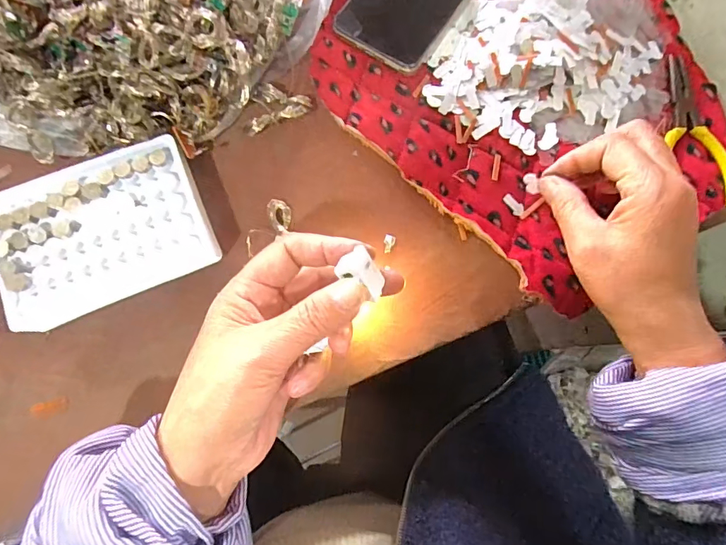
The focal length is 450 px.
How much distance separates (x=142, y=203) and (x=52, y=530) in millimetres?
188

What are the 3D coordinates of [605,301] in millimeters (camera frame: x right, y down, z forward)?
(142, 17, 262)

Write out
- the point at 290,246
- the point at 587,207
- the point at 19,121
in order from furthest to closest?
the point at 19,121 → the point at 587,207 → the point at 290,246

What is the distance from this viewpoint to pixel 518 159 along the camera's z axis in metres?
0.331

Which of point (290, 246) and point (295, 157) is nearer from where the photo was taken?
point (290, 246)

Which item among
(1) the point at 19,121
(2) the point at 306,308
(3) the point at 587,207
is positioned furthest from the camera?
(1) the point at 19,121

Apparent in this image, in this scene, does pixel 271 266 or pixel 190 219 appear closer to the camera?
pixel 271 266

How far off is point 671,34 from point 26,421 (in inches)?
21.79

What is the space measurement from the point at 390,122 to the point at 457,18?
10.6cm

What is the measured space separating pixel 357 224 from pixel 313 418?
781mm

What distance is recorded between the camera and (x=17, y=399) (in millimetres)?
297

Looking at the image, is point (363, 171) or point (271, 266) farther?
point (363, 171)

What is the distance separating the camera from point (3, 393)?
297mm

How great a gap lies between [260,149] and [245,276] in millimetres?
133

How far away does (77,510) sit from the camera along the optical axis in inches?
8.25

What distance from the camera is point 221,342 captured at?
22.8 centimetres

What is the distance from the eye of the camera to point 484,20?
0.348 metres

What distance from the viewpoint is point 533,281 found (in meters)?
0.310

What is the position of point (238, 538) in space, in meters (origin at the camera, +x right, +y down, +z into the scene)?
(-0.069, 0.148, 0.248)

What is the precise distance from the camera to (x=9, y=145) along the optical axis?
0.329 metres

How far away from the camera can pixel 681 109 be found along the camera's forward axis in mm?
344

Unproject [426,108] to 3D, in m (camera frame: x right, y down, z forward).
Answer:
(0.048, -0.124, 0.340)

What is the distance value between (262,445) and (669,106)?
1.242 feet
